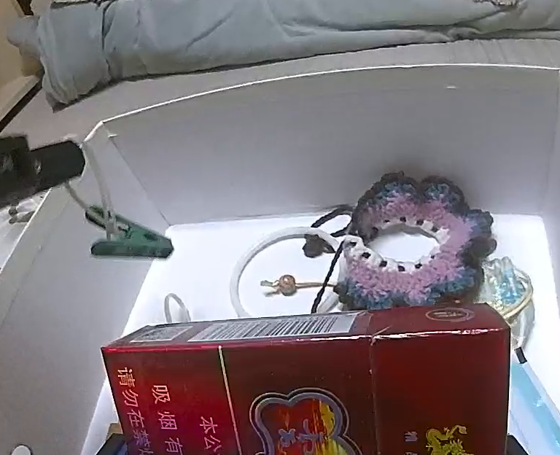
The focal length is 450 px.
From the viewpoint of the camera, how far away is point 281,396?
85 mm

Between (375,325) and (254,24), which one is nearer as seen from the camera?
(375,325)

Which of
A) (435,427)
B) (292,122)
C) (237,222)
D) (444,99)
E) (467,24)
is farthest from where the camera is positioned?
(467,24)

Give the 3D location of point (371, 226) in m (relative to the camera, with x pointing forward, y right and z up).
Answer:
(0.287, 0.059, 0.001)

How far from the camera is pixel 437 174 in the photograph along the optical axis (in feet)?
0.921

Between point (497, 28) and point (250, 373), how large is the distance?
592 mm

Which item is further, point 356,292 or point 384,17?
point 384,17

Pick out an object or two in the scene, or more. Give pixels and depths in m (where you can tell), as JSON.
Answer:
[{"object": "white box", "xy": [311, 144], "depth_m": 0.290}, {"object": "green clip", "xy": [133, 246], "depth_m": 0.220}, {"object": "blue-white packet", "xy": [545, 406], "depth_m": 0.180}, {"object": "red cigarette pack", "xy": [311, 428], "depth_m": 0.084}, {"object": "crocheted purple scrunchie", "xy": [413, 246]}, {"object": "white ring", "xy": [267, 267]}]

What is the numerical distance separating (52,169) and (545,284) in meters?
0.273

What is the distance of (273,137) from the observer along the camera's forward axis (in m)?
0.291

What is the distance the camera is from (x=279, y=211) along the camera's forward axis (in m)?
0.344

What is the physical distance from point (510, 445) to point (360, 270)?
168mm

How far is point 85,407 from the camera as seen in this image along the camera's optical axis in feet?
0.892

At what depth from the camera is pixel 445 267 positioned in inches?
9.71

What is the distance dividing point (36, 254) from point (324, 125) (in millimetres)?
194

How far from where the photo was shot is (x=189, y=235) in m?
0.365

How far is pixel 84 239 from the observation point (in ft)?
0.951

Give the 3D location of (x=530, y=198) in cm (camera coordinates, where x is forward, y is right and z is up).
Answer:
(26.9, 16.5, 2.6)
